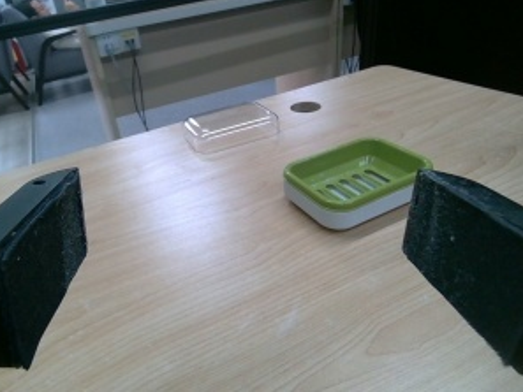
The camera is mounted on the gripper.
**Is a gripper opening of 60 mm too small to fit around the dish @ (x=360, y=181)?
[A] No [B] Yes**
[B] Yes

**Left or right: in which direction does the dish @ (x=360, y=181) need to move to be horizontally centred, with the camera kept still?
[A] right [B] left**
[B] left

